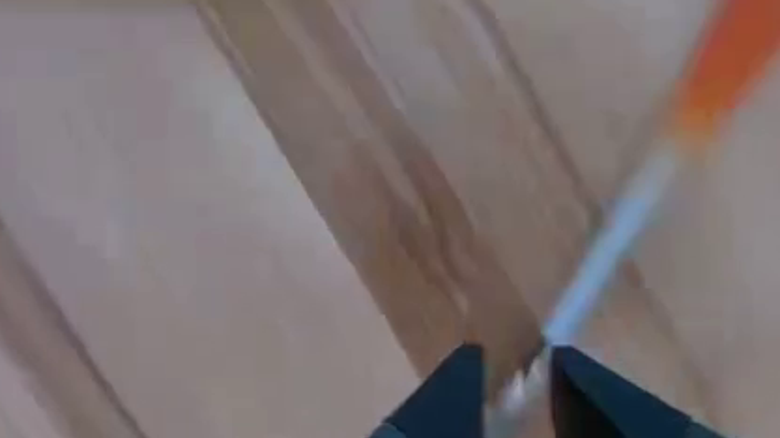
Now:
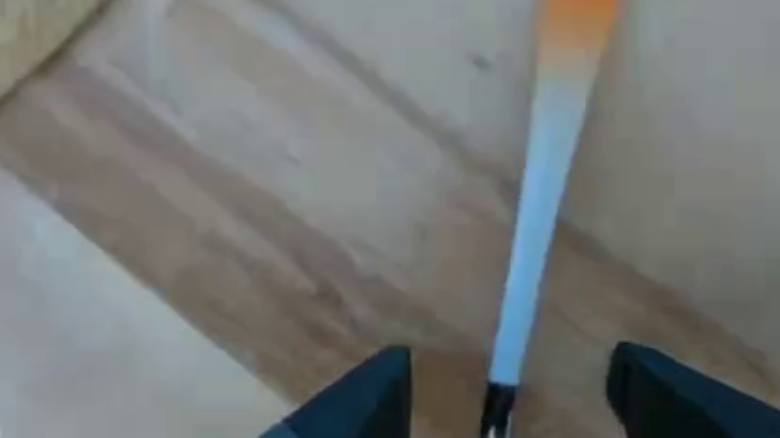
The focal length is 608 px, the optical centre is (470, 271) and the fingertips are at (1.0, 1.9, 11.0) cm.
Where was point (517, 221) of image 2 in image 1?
[592, 248]
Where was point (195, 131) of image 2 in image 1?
[385, 78]
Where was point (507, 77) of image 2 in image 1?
[626, 133]
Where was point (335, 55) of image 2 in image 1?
[514, 71]
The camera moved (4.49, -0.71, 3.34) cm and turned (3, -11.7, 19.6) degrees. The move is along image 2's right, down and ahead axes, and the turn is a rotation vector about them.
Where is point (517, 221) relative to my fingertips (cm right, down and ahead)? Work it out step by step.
Same point in image 1: (592, 248)
Lens distortion: small
Corrected for the turn = (592, 248) rotated by (-3, 11.7, -19.6) degrees = (715, 215)
Shift in x = 715 - 517 = 198 px
Pixels from centre = 715 - 470 = 245 px
Depth = (focal length · move right - pixels from centre · move ahead) / shift = (608 · 4.49 - 245 · 3.34) / 198 = (2729.92 - 818.3) / 198 = 1911.62 / 198 = 9.7 cm
Right of the camera = (x - centre x) · depth / focal length = (517 - 470) · 9.7 / 608 = 0.7 cm
Down from the camera = (y - centre y) · depth / focal length = (221 - 271) · 9.7 / 608 = -0.8 cm
Offset = (right, down, depth) - fingertips = (0.7, -0.8, 9.7) - (1.0, 1.9, 11.0) = (-0.3, -2.7, -1.3) cm
Between the fingers? no
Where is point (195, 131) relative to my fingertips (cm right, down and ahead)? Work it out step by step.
Same point in image 1: (385, 78)
Lens distortion: small
Corrected for the turn = (385, 78) rotated by (-3, 11.7, -19.6) degrees = (455, 133)
Shift in x = 455 - 195 = 260 px
Pixels from centre = 455 - 470 = -15 px
Depth = (focal length · move right - pixels from centre · move ahead) / shift = (608 · 4.49 - (-15) · 3.34) / 260 = (2729.92 - (-50.1)) / 260 = 2780.02 / 260 = 10.7 cm
Right of the camera = (x - centre x) · depth / focal length = (195 - 470) · 10.7 / 608 = -4.8 cm
Down from the camera = (y - centre y) · depth / focal length = (131 - 271) · 10.7 / 608 = -2.5 cm
Offset = (right, down, depth) - fingertips = (-4.8, -2.5, 10.7) - (1.0, 1.9, 11.0) = (-5.8, -4.4, -0.3) cm
Between the fingers? no
